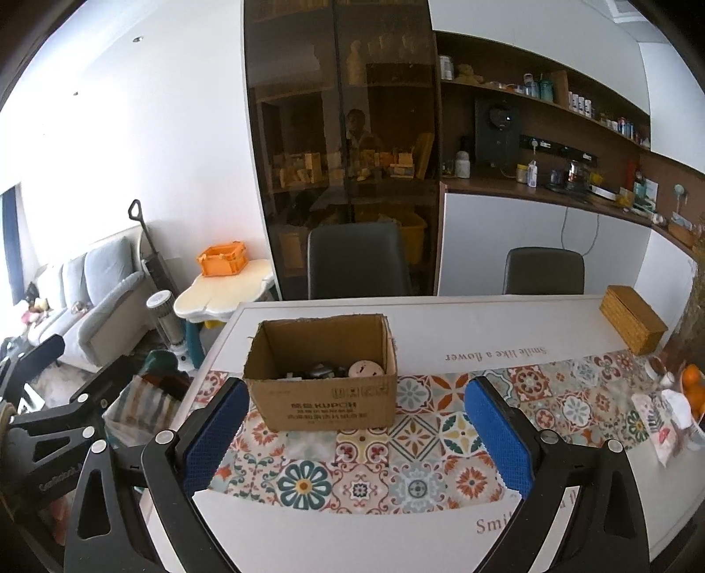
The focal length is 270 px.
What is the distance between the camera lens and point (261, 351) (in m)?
0.466

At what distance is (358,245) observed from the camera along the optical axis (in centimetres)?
104.5

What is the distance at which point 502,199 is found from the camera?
99.8cm

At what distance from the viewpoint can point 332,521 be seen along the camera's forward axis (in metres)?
0.313

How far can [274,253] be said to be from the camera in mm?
1354

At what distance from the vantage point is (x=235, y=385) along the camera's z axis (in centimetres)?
10.3

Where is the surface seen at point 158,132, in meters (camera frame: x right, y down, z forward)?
(-1.357, -1.168, 1.203)

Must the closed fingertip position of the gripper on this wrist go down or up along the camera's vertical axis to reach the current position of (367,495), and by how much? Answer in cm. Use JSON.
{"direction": "down", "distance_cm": 26.3}

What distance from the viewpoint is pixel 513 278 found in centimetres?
75.9

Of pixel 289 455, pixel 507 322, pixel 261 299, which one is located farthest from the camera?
pixel 261 299

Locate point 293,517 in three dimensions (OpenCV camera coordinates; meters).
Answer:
(-0.098, 0.331, 0.316)

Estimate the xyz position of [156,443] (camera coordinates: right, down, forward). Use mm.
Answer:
(-66, 46, 62)

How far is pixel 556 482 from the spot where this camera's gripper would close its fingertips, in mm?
99

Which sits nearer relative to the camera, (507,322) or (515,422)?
(515,422)

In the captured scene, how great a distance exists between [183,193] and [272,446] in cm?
178.0

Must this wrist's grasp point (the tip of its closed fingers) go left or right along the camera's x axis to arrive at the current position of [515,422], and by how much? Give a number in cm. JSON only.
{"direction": "right", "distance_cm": 5.4}

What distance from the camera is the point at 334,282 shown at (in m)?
1.076

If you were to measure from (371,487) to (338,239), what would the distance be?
2.870 feet

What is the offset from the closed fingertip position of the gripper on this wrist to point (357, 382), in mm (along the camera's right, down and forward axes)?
(0, 74, 240)

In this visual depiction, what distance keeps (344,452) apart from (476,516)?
0.252 meters

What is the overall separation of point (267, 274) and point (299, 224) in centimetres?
37.2

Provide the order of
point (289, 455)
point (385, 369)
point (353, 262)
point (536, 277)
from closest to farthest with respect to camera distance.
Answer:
point (289, 455)
point (385, 369)
point (536, 277)
point (353, 262)

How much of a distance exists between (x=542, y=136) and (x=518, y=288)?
1.155 metres

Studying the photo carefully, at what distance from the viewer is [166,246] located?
1688mm

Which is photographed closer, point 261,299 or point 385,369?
point 385,369

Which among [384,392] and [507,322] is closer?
[384,392]

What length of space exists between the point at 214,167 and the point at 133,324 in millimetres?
1275
